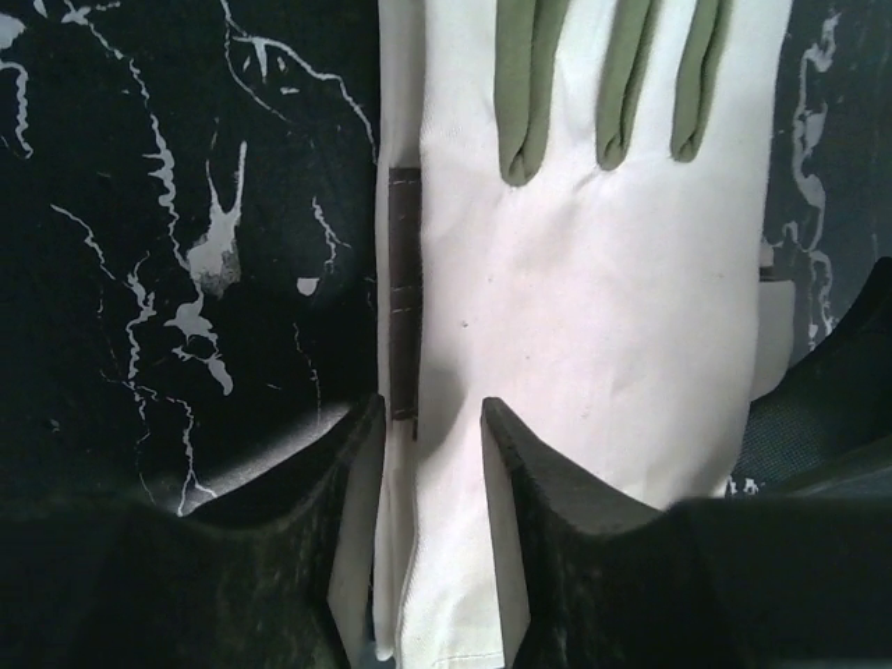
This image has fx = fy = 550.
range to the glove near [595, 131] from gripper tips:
9.5 cm
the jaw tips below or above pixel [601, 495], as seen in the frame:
above
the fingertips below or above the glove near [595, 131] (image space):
below
